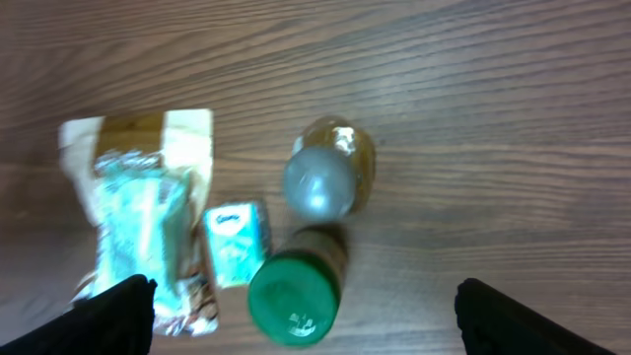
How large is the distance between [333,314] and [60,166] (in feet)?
1.127

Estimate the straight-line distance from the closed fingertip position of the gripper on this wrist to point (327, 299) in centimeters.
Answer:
13.4

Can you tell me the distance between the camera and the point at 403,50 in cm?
27.3

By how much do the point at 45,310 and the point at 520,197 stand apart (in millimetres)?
524

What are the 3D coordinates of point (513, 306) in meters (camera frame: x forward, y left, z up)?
(0.074, -0.047, -0.030)

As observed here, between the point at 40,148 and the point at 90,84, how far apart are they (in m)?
0.099

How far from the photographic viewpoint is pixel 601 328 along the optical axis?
0.856 feet

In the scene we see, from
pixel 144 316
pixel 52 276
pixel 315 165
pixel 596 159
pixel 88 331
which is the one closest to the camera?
pixel 88 331

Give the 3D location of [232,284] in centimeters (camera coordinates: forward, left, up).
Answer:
(29.5, 7.4, -10.0)

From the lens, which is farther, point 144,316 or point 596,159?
point 596,159

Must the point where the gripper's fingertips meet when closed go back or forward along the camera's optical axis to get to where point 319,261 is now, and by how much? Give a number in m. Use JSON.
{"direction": "forward", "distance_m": 0.138}

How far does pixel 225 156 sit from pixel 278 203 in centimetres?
7.1

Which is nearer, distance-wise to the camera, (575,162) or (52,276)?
(575,162)

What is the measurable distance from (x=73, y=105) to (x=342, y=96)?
29.3cm

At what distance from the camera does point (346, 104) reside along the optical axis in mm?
287

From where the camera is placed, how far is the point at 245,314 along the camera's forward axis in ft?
1.069

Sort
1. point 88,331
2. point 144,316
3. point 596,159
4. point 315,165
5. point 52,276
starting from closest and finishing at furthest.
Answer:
point 88,331
point 144,316
point 315,165
point 596,159
point 52,276

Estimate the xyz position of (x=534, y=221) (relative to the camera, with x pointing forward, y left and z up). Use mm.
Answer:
(264, -185, -38)

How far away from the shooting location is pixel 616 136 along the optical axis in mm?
247

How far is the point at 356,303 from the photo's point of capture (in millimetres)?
301

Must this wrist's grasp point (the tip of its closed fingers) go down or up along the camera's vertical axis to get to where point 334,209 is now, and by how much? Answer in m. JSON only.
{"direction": "up", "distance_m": 0.021}

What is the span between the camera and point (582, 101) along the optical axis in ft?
0.819

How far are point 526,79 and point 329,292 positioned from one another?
0.229m

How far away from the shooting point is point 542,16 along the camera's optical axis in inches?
9.85

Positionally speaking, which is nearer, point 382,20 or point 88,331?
point 88,331

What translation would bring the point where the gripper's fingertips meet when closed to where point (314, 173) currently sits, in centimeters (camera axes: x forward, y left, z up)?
(3.5, -0.1, 3.6)

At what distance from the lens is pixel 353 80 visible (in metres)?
0.284
